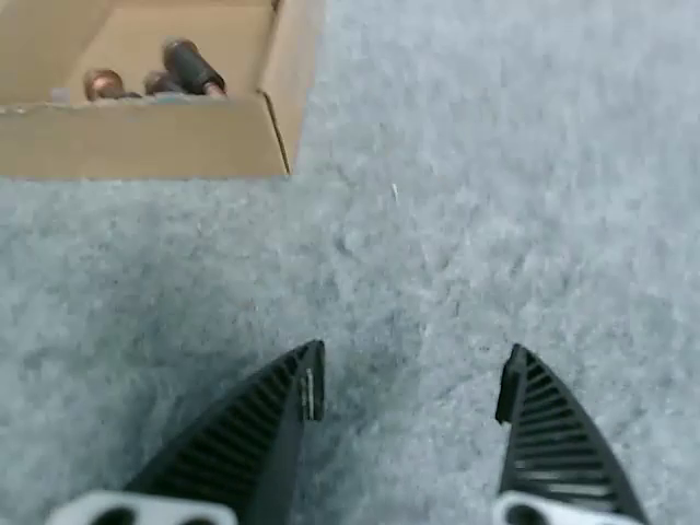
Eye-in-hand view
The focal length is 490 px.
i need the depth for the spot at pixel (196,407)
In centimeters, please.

17.8

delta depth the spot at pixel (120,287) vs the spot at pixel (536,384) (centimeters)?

10.0

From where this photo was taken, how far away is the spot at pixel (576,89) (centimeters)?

25.1

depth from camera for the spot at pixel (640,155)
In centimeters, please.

22.5

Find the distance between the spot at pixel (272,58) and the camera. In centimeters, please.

20.5

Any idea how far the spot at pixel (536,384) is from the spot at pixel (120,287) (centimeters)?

17.2

